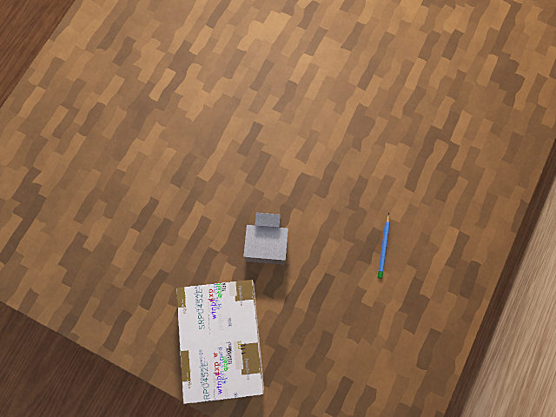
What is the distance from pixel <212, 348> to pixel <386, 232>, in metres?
0.41
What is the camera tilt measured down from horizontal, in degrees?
77
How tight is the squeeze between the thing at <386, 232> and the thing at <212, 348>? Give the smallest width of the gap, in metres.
0.25
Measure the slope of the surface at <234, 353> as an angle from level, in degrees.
0
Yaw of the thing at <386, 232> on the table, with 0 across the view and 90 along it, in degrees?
80
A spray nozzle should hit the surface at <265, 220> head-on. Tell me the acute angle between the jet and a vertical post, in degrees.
11
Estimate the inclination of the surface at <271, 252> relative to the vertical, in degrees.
90
